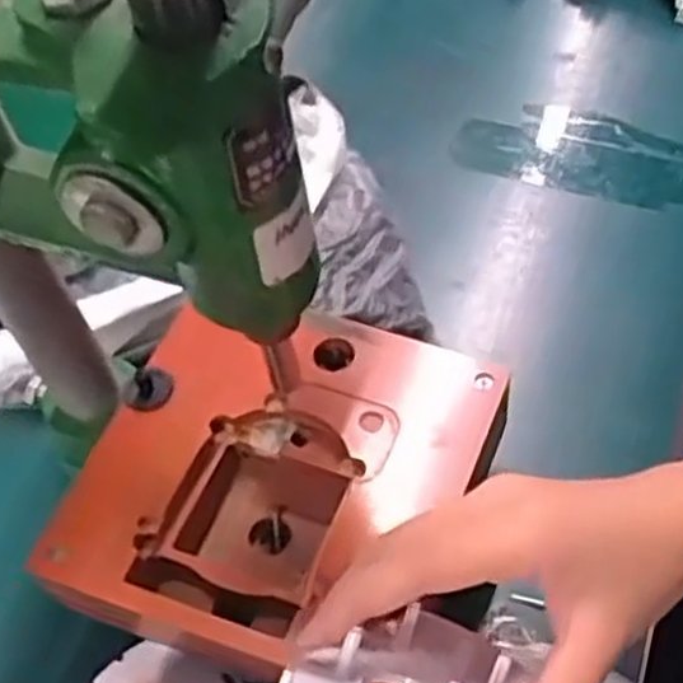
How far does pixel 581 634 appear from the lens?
0.28m

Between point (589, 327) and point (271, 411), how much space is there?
0.632ft

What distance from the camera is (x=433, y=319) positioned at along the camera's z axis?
50.1 cm

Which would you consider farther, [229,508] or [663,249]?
[663,249]

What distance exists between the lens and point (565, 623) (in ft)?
0.93

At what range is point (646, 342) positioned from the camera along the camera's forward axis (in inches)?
19.42

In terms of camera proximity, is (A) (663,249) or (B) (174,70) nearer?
(B) (174,70)

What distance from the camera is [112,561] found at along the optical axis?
37.6 centimetres

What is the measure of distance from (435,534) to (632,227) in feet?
1.01

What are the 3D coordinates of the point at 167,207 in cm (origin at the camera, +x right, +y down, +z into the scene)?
(-4.6, -3.6, 26.9)

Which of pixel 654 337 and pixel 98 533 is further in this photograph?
pixel 654 337

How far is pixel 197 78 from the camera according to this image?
0.789 ft

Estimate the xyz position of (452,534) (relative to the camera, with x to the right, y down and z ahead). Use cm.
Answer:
(3.4, 6.0, 28.9)

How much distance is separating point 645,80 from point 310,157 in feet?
0.83

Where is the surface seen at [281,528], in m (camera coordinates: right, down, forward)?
(-0.025, 0.081, 0.411)

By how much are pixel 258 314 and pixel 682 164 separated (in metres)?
0.35

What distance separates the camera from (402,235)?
52.5 centimetres

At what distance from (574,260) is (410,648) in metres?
0.28

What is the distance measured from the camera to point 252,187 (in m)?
0.26

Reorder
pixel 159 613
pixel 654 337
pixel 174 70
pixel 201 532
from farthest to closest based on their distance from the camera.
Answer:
pixel 654 337 → pixel 201 532 → pixel 159 613 → pixel 174 70

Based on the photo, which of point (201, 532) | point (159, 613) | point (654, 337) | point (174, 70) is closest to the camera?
point (174, 70)

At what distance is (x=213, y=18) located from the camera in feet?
0.78

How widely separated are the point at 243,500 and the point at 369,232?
0.17 metres
